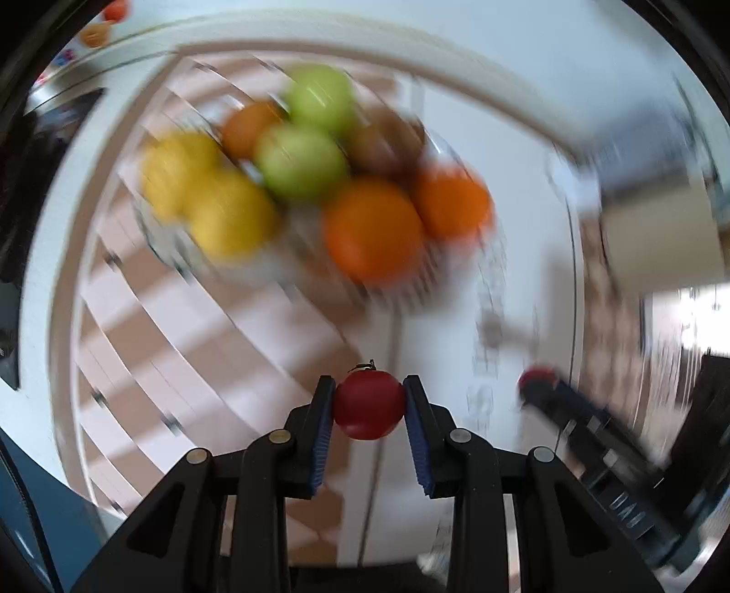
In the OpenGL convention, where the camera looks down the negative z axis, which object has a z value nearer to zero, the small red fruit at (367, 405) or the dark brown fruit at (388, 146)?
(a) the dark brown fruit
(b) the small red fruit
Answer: (b)
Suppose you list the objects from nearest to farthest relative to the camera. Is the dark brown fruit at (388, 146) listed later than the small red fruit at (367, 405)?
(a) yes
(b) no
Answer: (a)
